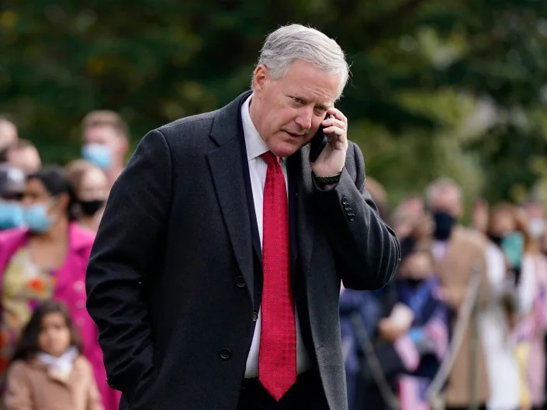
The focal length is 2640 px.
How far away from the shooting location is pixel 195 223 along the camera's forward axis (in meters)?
8.81

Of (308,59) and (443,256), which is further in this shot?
(443,256)

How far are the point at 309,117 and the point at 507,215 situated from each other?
17.2 metres

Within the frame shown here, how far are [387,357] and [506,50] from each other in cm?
1115

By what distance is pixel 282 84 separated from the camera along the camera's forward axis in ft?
29.1

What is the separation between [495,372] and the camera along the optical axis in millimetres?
23812

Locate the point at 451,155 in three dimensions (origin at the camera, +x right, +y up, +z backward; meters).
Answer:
(2.67, 0.74, -39.44)

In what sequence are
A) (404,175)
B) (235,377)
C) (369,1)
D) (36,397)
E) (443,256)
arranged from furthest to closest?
(404,175), (369,1), (443,256), (36,397), (235,377)

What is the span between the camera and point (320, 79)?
8.80 metres

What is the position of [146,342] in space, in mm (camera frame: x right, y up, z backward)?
(-428, -462, -8867)

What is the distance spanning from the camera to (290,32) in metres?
8.98

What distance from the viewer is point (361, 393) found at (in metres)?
20.1

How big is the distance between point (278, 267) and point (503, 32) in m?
21.6

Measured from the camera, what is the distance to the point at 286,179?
9203mm

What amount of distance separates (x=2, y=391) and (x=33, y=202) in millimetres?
1382

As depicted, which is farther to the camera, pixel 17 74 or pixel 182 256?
pixel 17 74

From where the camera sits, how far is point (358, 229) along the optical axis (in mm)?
8961

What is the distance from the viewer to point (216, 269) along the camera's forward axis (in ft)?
28.6

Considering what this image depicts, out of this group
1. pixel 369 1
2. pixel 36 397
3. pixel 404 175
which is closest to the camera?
pixel 36 397

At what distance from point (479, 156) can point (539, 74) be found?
112 inches

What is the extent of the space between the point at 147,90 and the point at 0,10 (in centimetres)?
212

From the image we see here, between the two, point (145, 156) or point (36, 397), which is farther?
point (36, 397)

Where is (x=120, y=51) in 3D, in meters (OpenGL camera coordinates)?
(-1.69, 1.70, -29.11)
